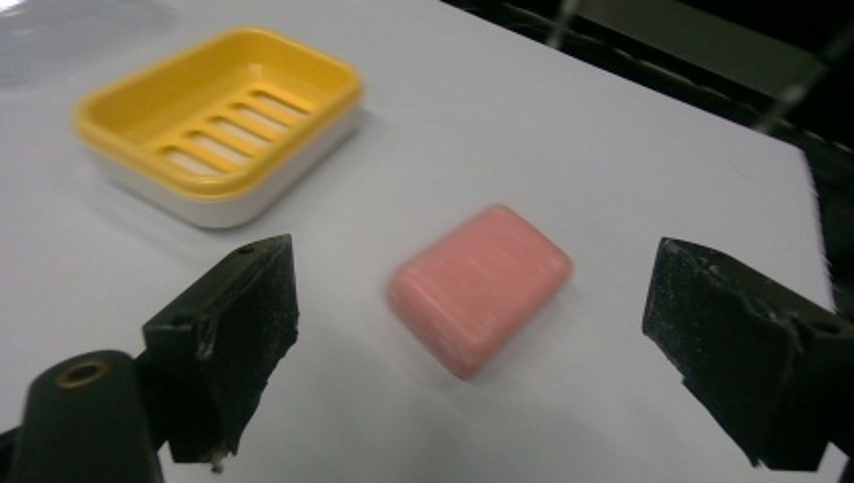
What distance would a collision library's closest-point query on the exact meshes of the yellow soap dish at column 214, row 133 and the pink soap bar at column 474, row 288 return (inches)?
3in

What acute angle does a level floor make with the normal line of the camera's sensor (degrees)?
49°

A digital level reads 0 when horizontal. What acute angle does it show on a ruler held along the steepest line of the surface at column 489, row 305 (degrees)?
2°

